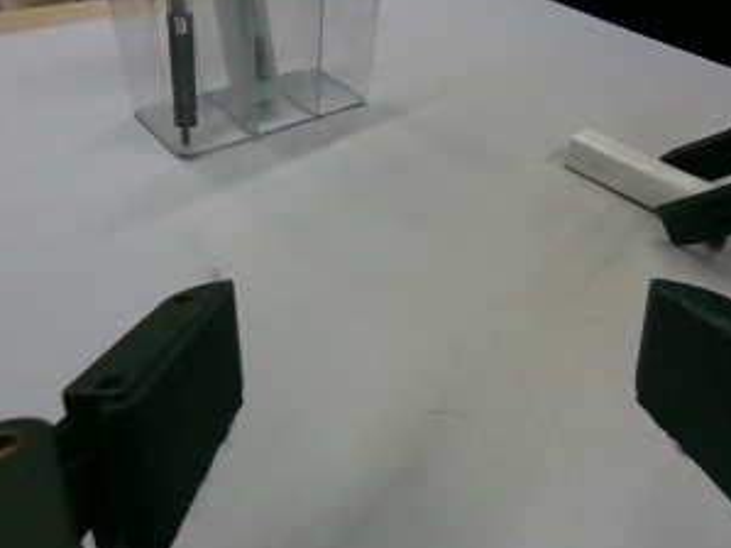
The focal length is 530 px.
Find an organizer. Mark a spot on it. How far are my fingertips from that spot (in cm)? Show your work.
Where the fingertips would meet: at (443, 307), depth ≈ 11.4 cm
Organizer: at (245, 50), depth ≈ 25.1 cm
Forward = object depth - fingertip depth = 25.1 - 11.4 = 13.7 cm
Right of the fingertips ≈ -8.2 cm
Down from the fingertips ≈ -11.3 cm
Total distance = √(forward² + right² + down²) = √(13.7² + (-8.2)² + (-11.3)²) = 19.6 cm
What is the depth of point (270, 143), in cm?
29.0
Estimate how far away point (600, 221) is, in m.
0.28
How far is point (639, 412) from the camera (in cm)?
19.4
